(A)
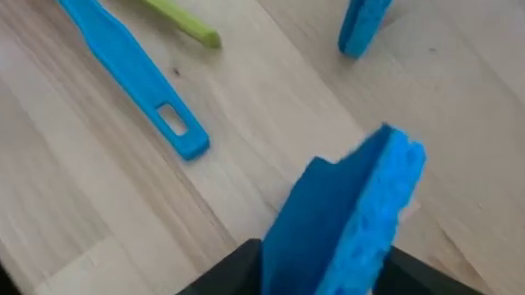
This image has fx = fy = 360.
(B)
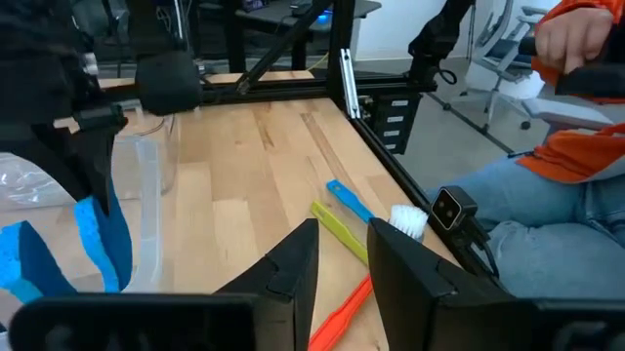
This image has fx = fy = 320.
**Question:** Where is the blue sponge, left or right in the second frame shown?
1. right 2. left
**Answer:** 2. left

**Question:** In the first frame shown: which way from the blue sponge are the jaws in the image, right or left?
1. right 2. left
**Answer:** 2. left

